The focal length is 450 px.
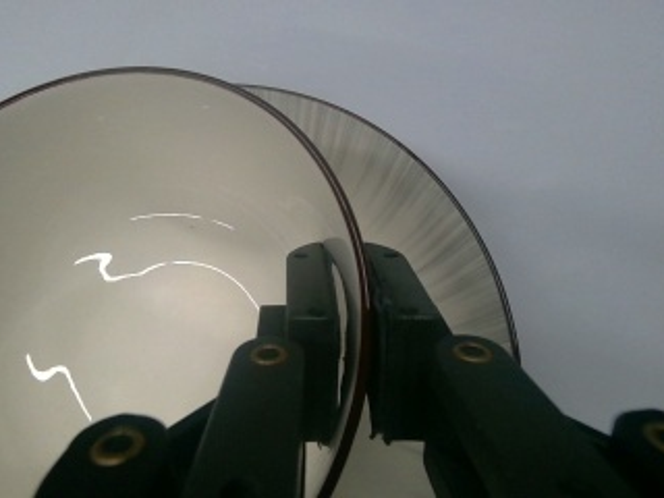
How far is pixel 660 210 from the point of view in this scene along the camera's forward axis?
157mm

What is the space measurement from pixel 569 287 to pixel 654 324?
0.084 feet

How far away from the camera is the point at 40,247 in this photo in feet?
0.355

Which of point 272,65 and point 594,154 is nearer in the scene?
point 594,154

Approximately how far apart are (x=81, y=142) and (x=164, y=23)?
14.3 centimetres

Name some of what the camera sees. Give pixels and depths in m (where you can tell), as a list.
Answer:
- bowl (79, 301): 0.123 m
- plate (424, 220)

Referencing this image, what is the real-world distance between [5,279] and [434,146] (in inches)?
5.65

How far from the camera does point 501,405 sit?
0.189ft

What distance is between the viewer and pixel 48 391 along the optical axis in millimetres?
122

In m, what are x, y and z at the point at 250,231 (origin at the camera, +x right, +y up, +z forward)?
(-0.022, 0.005, 0.121)

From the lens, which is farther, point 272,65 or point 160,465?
point 272,65

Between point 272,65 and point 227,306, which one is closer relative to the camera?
point 227,306

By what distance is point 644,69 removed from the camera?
0.578 ft

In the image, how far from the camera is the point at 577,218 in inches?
6.22

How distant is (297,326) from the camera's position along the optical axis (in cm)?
7.0

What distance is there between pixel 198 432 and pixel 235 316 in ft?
0.248

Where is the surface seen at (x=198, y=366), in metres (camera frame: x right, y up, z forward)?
(-0.041, -0.036, 0.134)

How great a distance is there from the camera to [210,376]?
13.3 centimetres
